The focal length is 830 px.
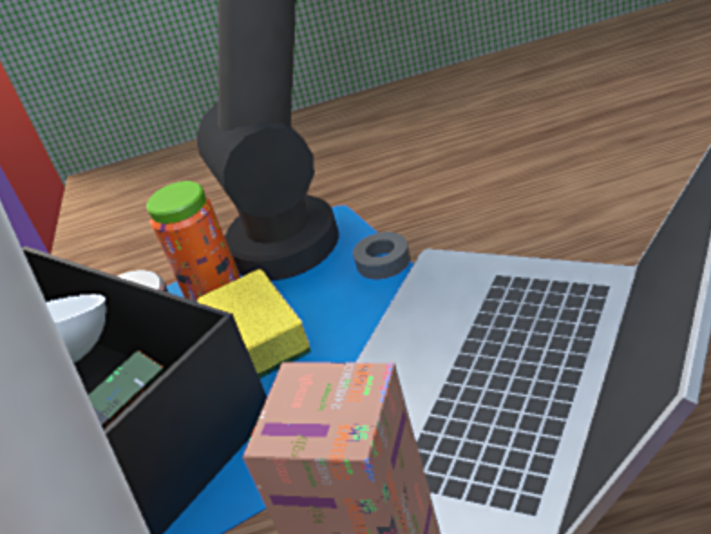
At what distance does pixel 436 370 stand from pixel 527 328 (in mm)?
92

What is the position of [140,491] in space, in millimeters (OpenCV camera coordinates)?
(-167, 174, 645)

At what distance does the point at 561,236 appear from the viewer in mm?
873

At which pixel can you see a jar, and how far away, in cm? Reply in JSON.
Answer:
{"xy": [192, 239], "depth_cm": 84.6}

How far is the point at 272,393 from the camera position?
480 mm

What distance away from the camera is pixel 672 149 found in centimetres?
95.6

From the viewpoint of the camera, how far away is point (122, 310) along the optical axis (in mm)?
806

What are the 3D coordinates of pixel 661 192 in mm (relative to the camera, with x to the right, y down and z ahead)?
(331, -80, 894)

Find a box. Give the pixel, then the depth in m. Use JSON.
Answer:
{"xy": [353, 505], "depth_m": 0.452}

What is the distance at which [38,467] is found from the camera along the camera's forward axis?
0.340m

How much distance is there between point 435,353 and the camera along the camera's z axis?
29.66 inches

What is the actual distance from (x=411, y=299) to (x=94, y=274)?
0.305 m

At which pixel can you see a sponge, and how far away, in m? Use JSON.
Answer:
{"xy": [263, 321], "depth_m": 0.802}

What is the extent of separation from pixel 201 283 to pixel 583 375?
1.327ft

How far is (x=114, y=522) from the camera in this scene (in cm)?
37.1

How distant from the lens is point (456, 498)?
0.622 meters
